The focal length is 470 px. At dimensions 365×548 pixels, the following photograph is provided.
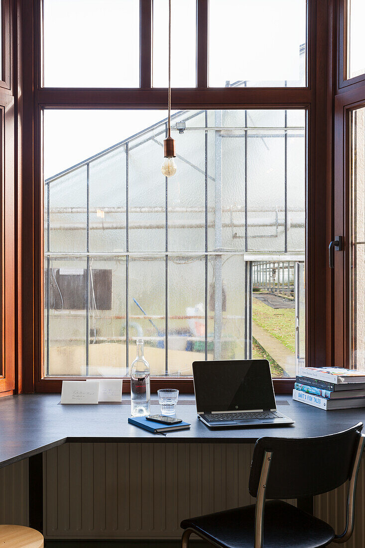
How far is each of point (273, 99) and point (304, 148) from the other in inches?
11.5

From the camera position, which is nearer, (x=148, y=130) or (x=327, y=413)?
(x=327, y=413)

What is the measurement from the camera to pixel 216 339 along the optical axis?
244cm

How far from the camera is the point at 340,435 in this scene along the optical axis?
138 centimetres

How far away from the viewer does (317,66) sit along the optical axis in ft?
7.57

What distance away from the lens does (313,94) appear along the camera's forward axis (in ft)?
7.63

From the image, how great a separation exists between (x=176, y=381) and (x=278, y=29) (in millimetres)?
1849

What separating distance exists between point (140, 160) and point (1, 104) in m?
0.71

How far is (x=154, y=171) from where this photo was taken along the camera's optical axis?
2.48 metres

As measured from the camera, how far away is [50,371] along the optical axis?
2.39 metres

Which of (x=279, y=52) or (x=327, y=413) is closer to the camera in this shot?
(x=327, y=413)

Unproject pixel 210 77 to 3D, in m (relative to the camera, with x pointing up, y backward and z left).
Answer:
(0.99, -2.37, -0.14)

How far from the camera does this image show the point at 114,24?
238 centimetres

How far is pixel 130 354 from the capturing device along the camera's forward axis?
243cm

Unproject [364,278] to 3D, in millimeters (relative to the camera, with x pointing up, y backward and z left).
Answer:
(-20, -2180, -846)

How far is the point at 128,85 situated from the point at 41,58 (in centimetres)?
45

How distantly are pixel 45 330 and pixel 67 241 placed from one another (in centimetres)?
47

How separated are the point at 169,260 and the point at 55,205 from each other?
25.8 inches

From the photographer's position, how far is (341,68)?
7.37ft

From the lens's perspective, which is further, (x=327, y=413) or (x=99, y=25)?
(x=99, y=25)

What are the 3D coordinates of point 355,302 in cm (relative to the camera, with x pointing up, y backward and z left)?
(-13, -221, -81)
